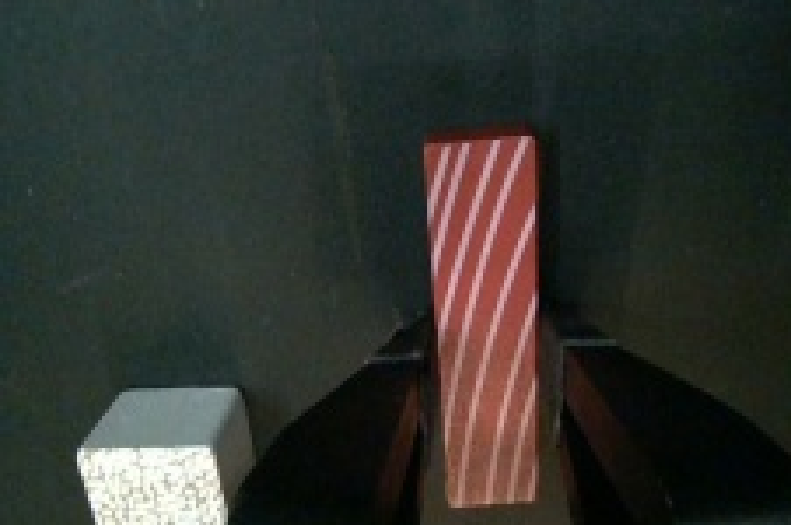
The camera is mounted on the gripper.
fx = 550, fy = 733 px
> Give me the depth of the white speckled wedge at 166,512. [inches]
Approximately 5 in
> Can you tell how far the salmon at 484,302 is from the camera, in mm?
Approximately 127 mm
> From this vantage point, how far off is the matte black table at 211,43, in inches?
Approximately 5 in
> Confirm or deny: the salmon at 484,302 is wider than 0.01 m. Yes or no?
Yes
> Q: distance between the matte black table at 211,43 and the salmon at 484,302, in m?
Approximately 0.08 m
